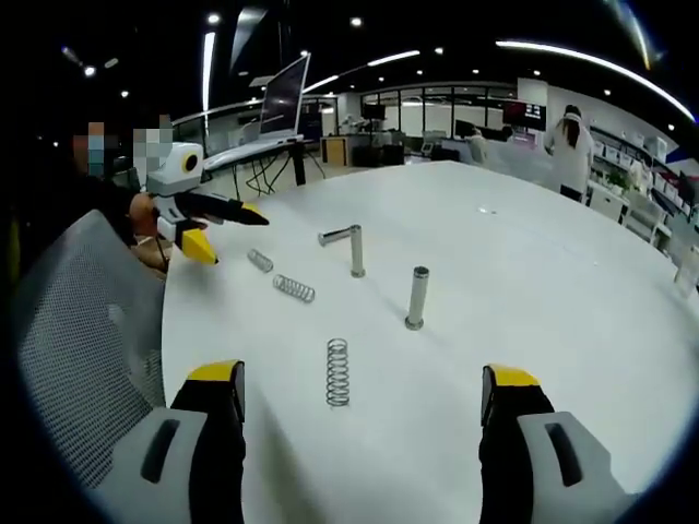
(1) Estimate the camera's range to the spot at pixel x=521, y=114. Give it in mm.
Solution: 1878 millimeters
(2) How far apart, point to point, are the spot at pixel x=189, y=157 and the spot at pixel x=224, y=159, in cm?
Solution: 26.8 centimeters
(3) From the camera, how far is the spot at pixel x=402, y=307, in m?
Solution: 0.216 meters
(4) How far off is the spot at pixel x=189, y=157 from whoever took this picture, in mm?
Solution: 206 millimeters
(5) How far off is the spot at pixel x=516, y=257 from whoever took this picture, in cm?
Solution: 27.7 centimeters
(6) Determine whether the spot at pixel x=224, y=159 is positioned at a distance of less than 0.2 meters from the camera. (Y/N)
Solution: N
